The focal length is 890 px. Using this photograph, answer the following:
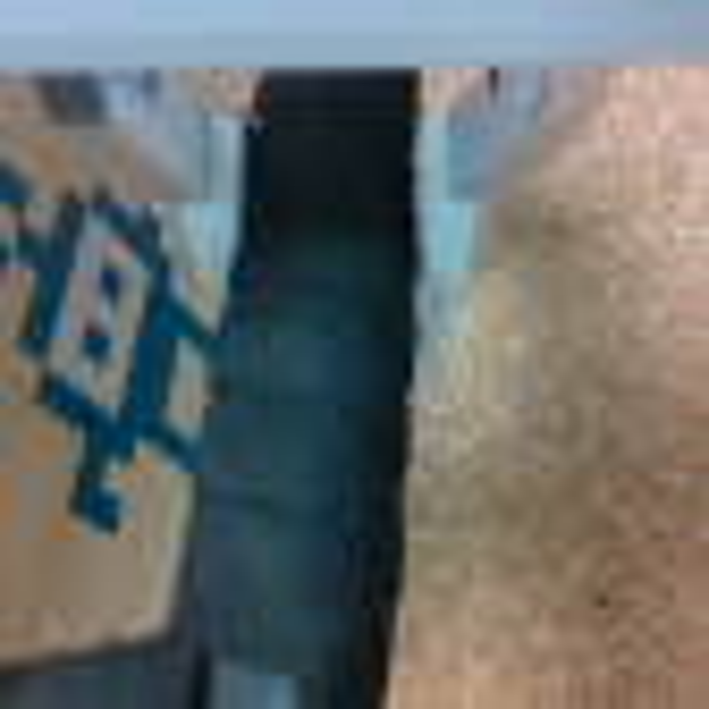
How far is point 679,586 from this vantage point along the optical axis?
0.240 metres

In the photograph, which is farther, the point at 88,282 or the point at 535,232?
the point at 535,232

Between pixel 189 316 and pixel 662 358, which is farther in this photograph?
pixel 662 358

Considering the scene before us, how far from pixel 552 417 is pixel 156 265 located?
142 mm

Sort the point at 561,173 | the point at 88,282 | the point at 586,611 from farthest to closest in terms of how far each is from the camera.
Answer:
1. the point at 561,173
2. the point at 586,611
3. the point at 88,282

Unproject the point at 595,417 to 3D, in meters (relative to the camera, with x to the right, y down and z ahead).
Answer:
(0.070, 0.019, 0.270)

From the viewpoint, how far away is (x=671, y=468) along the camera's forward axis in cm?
25.5

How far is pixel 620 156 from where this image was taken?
1.018 feet

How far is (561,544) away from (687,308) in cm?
8.5

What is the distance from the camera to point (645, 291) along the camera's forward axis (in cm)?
28.4

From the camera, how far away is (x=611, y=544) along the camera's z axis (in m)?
0.250

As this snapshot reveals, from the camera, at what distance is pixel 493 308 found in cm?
29.8

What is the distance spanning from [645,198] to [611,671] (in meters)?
0.153

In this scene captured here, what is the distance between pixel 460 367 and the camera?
29.2 cm

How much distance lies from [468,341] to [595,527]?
75 mm

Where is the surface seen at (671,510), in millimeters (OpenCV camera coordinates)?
(86, 43, 250)

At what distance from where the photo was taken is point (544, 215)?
0.309 m

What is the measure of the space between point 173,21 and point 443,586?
21.1cm

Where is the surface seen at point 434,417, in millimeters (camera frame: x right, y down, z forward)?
(23, 20, 287)

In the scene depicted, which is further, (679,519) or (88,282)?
(679,519)

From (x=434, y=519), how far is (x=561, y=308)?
8.1cm

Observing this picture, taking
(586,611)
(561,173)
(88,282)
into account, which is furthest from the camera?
(561,173)

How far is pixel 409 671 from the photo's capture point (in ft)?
0.825
